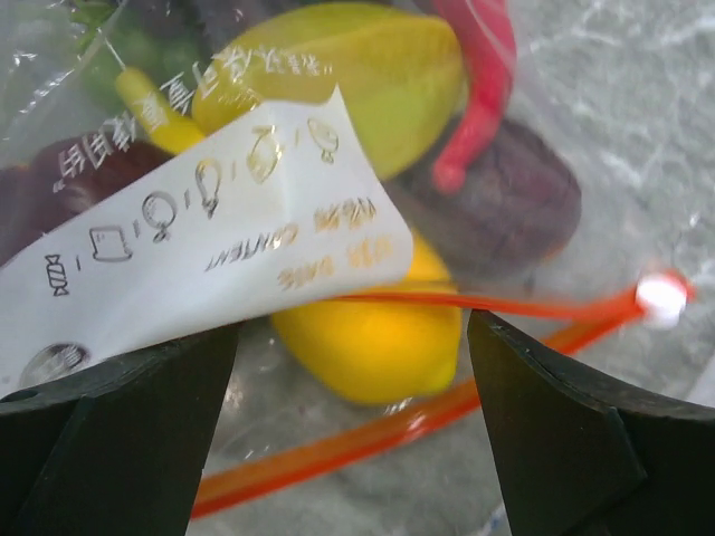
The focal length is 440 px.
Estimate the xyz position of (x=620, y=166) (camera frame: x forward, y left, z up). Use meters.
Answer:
(0.226, -0.132, 0.051)

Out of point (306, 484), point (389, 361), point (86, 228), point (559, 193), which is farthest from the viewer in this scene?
point (559, 193)

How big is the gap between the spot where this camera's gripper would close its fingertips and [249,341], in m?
0.072

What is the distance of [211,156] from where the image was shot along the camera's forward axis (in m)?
0.113

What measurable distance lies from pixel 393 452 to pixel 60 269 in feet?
0.492

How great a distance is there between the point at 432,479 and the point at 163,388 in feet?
0.468

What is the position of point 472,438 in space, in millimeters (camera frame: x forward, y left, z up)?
(201, -49, -79)

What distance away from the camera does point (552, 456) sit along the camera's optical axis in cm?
8.2

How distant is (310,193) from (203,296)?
0.123ft

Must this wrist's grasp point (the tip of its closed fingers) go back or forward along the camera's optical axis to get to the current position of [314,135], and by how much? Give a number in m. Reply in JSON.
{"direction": "back", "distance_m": 0.030}

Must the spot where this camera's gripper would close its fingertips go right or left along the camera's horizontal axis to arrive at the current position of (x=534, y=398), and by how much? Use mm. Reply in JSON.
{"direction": "right", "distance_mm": 40}

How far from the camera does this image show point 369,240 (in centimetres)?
12.3

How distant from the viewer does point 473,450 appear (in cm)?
20.0

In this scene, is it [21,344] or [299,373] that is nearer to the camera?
[21,344]

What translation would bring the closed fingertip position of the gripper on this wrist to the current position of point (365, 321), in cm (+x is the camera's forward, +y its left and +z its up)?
(0.3, -0.5, -0.1)

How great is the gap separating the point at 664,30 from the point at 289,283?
0.261 meters

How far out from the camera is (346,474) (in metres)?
0.195

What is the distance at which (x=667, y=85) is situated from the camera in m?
0.236

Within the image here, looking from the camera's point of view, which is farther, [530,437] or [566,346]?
[566,346]

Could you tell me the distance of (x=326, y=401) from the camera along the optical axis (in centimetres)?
19.9

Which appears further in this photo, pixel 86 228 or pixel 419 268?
pixel 419 268

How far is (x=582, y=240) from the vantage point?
219 mm

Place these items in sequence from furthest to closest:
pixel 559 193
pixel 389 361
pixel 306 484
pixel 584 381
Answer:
pixel 559 193 > pixel 306 484 > pixel 389 361 > pixel 584 381

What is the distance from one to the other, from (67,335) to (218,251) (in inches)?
1.93

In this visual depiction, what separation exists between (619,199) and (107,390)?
0.772 feet

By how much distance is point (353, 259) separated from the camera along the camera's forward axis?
12.1cm

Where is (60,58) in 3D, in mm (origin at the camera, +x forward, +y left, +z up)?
(207, 146, 99)
